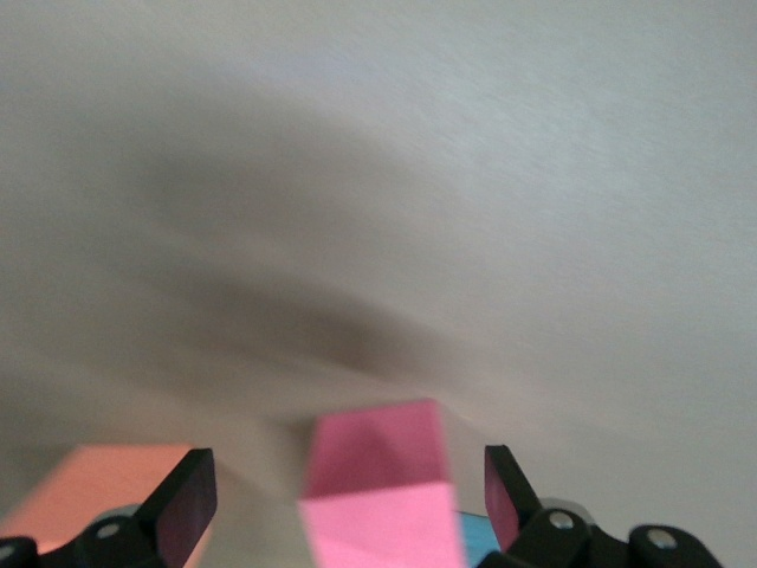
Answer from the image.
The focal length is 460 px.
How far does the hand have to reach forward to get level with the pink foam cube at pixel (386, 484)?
~0.9 cm
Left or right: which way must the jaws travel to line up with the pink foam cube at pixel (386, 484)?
Right
